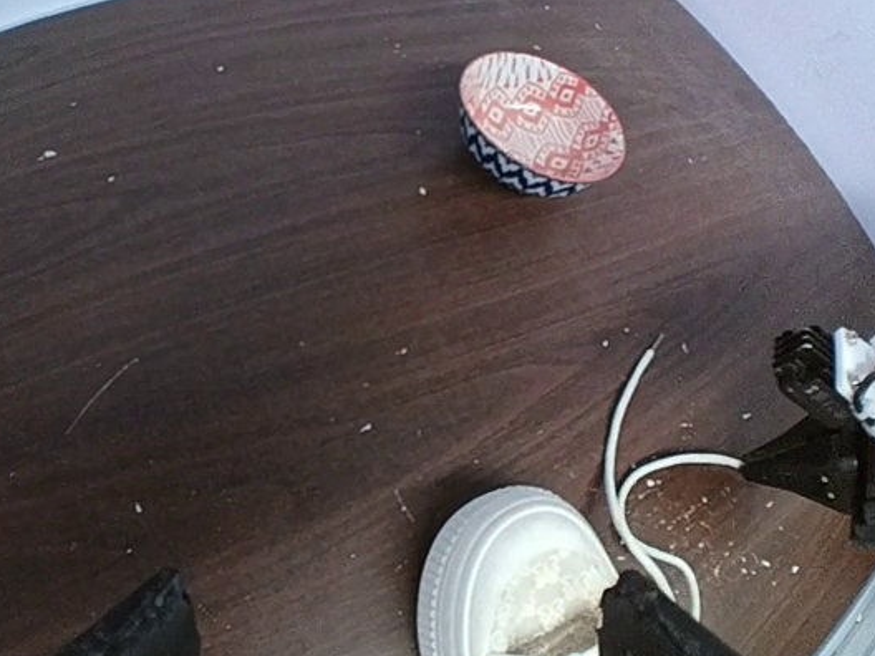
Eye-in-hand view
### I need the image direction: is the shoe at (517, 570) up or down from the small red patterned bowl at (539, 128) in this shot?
down

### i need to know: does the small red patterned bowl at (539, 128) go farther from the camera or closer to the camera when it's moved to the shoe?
closer

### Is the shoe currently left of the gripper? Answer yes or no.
no

